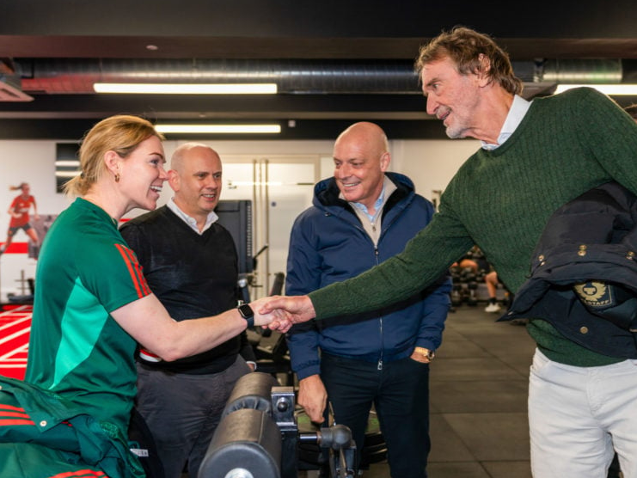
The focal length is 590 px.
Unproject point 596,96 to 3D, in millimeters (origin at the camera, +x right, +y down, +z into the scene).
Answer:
(649, -333, 1395)

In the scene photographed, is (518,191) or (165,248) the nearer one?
(518,191)

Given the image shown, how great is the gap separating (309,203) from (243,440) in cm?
996

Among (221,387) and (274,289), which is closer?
(221,387)

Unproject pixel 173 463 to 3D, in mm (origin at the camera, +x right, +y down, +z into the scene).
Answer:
(-593, 917, 2404)

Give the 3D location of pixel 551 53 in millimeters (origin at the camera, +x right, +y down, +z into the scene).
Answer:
(2087, -1662, 5335)

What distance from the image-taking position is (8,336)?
24.2 ft

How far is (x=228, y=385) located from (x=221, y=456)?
1.64m

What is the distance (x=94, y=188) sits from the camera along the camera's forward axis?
171cm

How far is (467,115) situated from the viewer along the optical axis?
1.64 meters

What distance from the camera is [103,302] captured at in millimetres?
1380

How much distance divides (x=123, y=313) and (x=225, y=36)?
3.81 metres

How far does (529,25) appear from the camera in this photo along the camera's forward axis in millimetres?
4816

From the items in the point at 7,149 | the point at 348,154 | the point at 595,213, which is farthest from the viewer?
the point at 7,149

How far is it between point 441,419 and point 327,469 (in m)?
2.55

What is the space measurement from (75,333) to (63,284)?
0.12 meters

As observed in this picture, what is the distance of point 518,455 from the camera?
12.2 feet

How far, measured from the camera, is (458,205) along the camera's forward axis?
68.8 inches

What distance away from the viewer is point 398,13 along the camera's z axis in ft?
15.8

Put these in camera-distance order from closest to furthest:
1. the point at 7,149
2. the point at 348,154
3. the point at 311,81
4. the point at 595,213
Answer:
the point at 595,213 → the point at 348,154 → the point at 311,81 → the point at 7,149

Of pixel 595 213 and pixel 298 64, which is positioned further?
pixel 298 64

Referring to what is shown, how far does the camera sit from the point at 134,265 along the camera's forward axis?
4.70 ft

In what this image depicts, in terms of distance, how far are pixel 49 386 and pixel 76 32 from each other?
409cm
